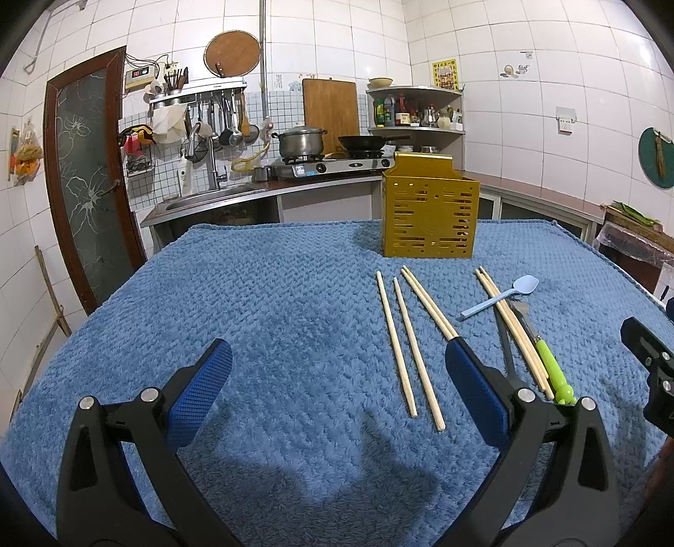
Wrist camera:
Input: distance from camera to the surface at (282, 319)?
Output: 11.1 inches.
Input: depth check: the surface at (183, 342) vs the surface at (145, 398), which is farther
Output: The surface at (183, 342).
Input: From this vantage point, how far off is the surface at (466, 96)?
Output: 57.9 inches.
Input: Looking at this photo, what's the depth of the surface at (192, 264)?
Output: 16.5 inches.
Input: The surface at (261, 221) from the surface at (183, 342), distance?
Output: 41.3 inches.
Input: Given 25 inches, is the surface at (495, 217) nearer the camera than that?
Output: No.
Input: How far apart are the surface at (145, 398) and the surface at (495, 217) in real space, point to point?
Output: 54.1 inches.
